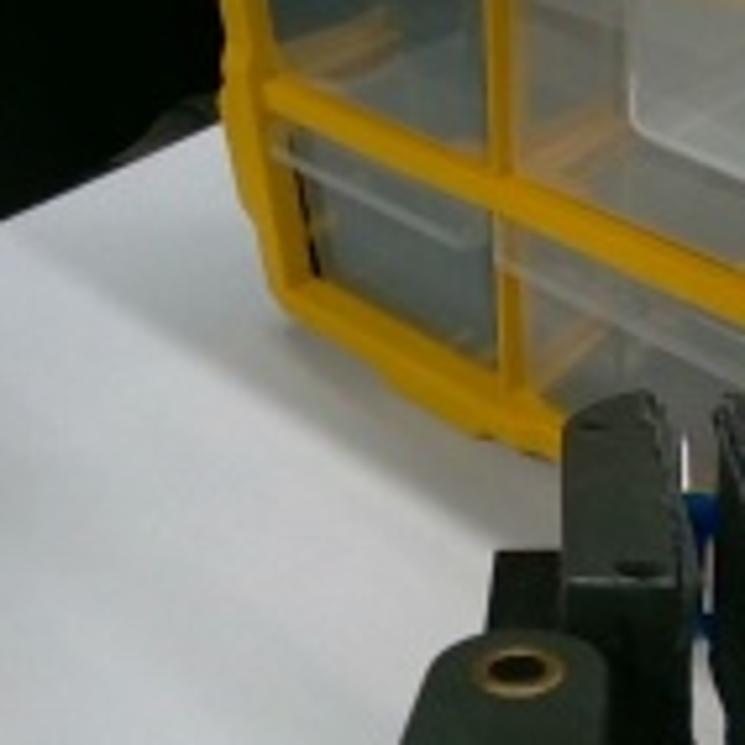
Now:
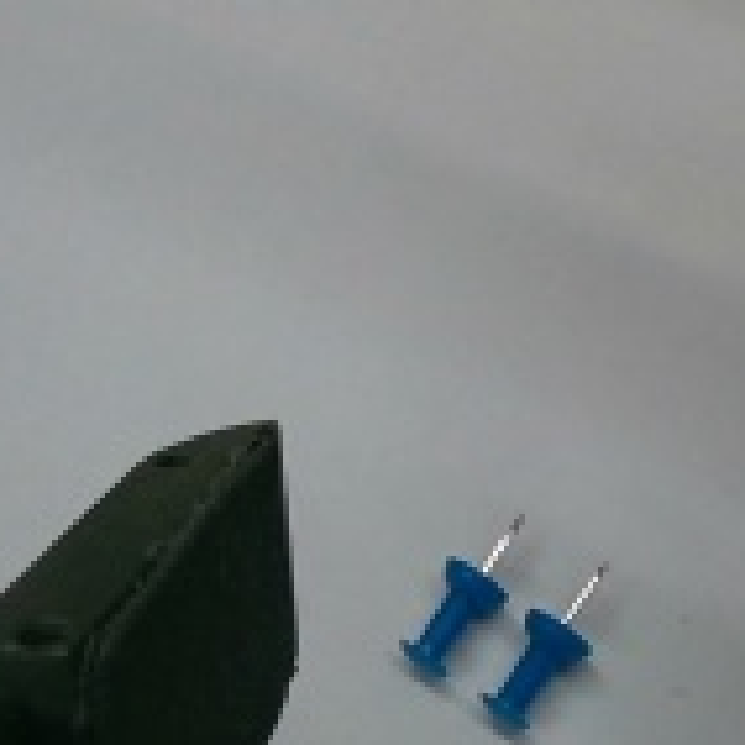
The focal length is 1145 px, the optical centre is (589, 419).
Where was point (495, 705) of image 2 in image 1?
out of view
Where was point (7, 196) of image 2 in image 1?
[192, 735]
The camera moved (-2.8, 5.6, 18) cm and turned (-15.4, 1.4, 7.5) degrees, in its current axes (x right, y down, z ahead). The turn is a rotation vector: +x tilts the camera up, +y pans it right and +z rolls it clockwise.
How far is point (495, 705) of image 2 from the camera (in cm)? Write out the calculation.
In image 1: out of view, so can't triangulate
Estimated depth ≈ 13.8 cm
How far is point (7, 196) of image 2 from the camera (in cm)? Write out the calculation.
In image 1: (192, 735)
Lens distortion: small
Corrected for the turn = (192, 735) rotated by (15.4, -1.4, -7.5) degrees = (201, 470)
Disparity in y = 470 - 196 = 274 px
Pixels from centre = 470 - 419 = 51 px
Depth = (focal length · move down - pixels from centre · move ahead) / disparity = (1145 · 5.6 - 51 · 18) / 274 = (6412 - 918) / 274 = 5494 / 274 = 20.1 cm
